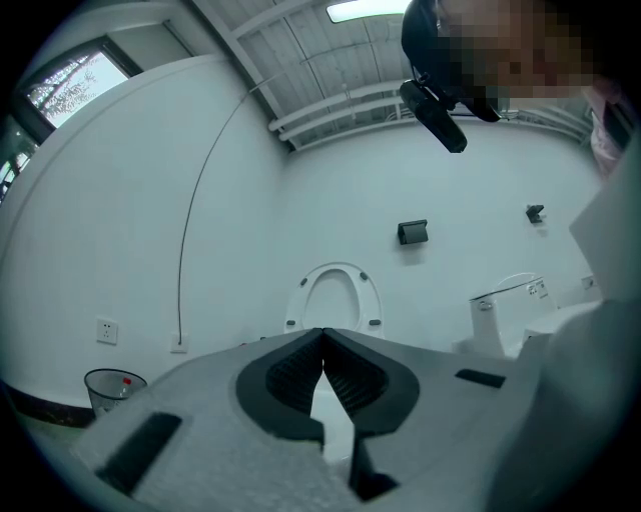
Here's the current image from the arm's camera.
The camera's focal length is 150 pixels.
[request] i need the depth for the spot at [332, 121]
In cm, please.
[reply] 169.3 cm from the camera.
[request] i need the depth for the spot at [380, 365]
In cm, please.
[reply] 5.8 cm from the camera.
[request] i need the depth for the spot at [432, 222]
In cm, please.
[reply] 87.5 cm from the camera.
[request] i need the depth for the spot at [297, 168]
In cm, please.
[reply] 168.1 cm from the camera.
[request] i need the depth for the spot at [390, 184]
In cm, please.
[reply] 111.0 cm from the camera.
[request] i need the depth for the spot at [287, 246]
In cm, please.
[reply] 124.9 cm from the camera.
